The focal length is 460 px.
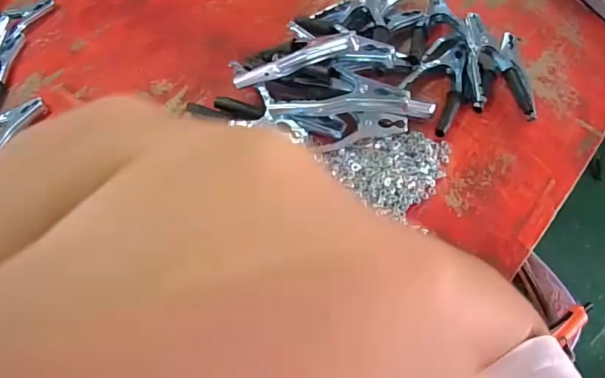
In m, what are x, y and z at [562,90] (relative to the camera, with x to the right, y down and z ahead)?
(0.355, -0.158, 0.557)

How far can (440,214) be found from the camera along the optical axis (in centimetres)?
48.0

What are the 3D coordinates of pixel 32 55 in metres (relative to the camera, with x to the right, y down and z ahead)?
(-0.385, -0.214, 0.557)

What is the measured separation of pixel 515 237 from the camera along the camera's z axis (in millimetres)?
484

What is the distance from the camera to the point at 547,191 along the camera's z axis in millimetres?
502

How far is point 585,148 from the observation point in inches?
20.90

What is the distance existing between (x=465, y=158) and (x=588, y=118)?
22.3 centimetres

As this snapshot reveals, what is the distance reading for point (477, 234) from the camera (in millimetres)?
481

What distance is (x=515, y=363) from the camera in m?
0.199

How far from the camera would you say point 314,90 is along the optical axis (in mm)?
466

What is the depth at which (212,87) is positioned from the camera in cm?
53.2

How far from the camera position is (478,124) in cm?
52.8

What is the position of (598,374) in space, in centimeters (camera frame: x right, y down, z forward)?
(92.2, 52.6, 110.3)
